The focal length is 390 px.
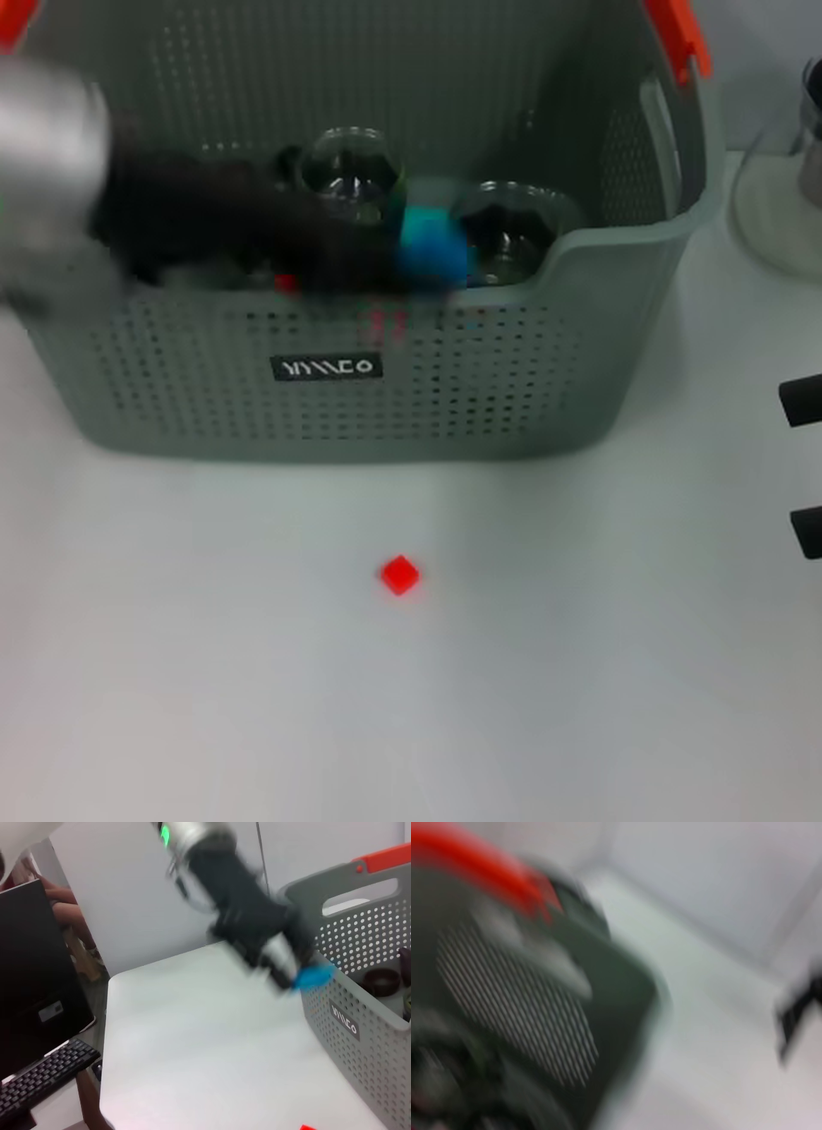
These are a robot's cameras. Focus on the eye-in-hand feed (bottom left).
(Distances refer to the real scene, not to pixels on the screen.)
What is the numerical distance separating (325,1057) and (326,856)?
0.51 meters

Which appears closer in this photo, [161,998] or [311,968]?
[311,968]

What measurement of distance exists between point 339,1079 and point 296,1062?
0.190 ft

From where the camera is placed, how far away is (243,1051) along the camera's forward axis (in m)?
0.54

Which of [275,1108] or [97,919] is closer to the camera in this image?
[275,1108]

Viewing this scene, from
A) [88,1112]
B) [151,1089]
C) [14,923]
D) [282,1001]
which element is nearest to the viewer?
[151,1089]

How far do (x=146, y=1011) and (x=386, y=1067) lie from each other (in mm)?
441

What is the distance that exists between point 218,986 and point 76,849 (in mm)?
376

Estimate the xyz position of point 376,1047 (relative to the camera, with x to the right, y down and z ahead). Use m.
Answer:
(0.144, 0.059, 0.339)

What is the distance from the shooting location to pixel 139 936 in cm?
84.7

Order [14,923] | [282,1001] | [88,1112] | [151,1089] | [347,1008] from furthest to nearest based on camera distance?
[88,1112]
[14,923]
[282,1001]
[151,1089]
[347,1008]

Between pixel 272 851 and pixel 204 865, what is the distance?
1.432 ft

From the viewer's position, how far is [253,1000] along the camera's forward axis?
632mm

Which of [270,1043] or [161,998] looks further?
[161,998]

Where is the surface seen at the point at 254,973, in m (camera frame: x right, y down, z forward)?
(0.081, -0.009, 0.700)

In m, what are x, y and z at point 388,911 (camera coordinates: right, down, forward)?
(0.250, -0.094, 0.548)

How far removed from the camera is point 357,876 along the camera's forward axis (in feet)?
1.68

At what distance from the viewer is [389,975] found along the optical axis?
0.57 metres

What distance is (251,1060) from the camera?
1.695 ft

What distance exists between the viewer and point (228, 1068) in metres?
0.52

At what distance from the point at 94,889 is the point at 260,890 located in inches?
18.74

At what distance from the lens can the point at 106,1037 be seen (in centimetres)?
65.3

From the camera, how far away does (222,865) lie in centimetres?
41.8
